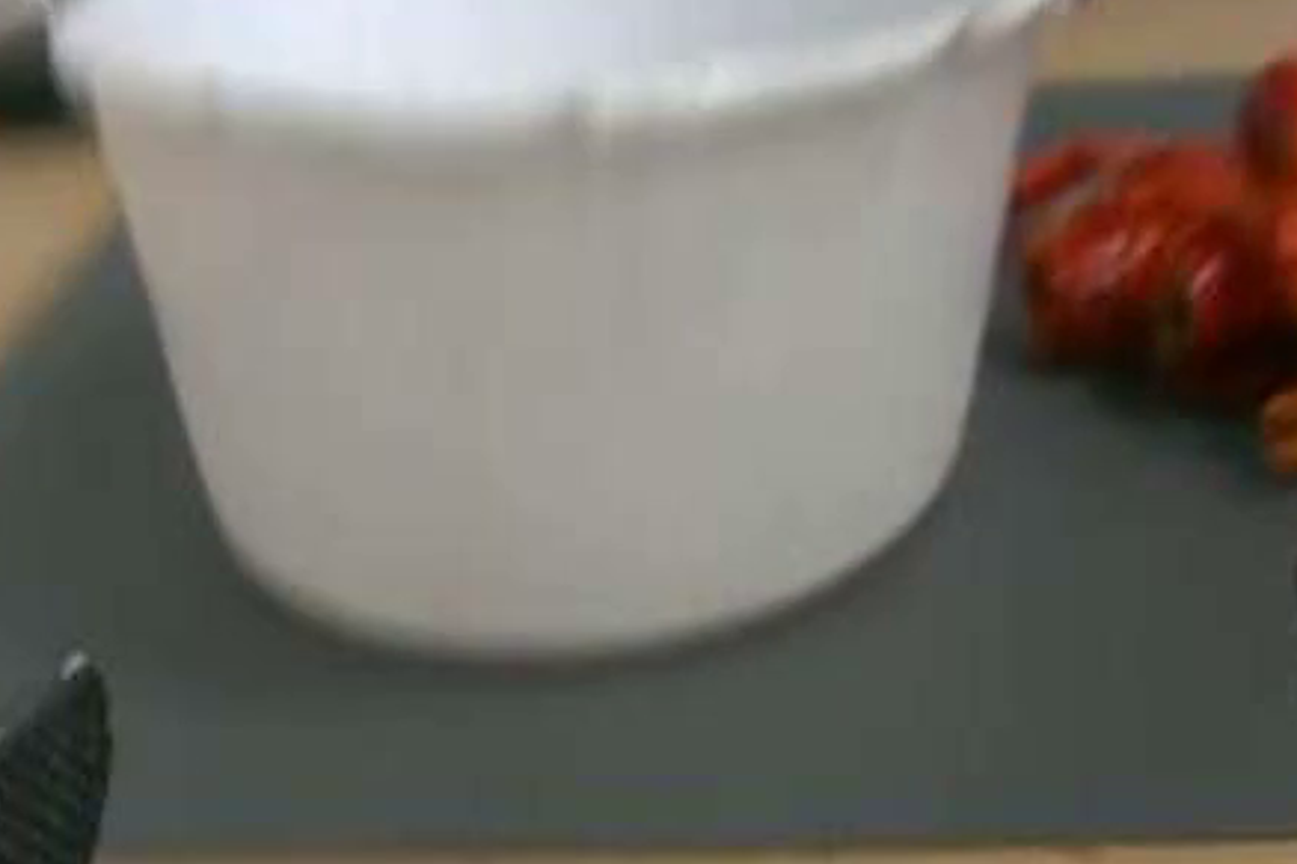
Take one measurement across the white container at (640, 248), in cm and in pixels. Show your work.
Real size ~ 17.3 cm
Endpoints: (149, 284), (1001, 222)
Size in pixels = sqrt((1001 - 149)**2 + (284 - 222)**2) = 854 px
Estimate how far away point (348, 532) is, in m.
0.285
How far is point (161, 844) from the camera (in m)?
0.246
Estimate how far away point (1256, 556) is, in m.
0.298
